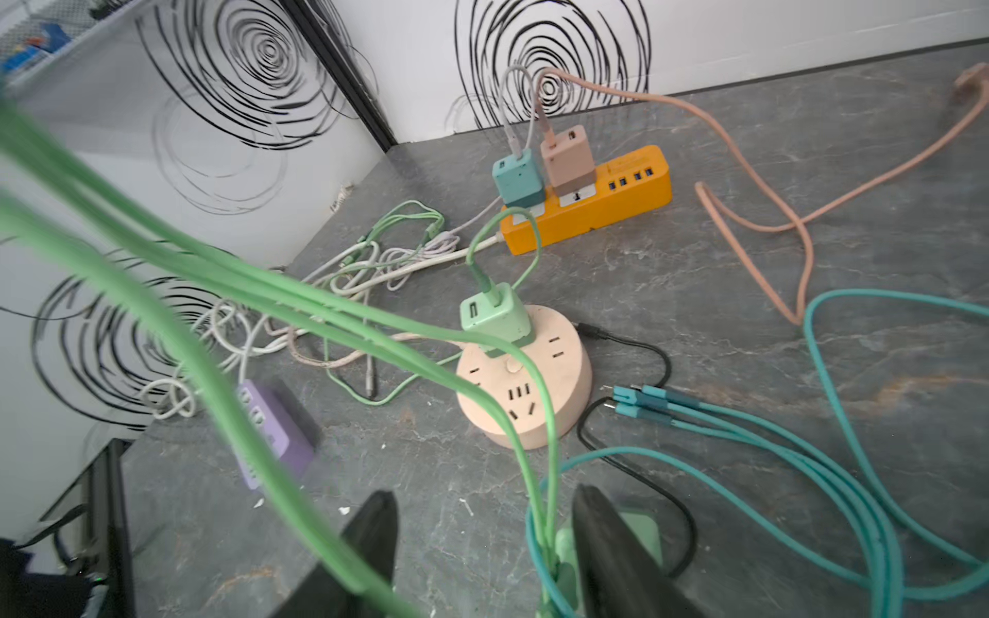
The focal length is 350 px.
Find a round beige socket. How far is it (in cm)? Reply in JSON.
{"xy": [558, 353], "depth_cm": 24.6}
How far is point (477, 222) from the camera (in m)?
0.442
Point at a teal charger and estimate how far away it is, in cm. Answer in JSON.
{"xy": [516, 176], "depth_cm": 32.9}
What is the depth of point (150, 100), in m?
0.539
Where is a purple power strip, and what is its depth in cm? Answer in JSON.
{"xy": [269, 417], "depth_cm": 35.8}
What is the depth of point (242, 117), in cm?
62.6
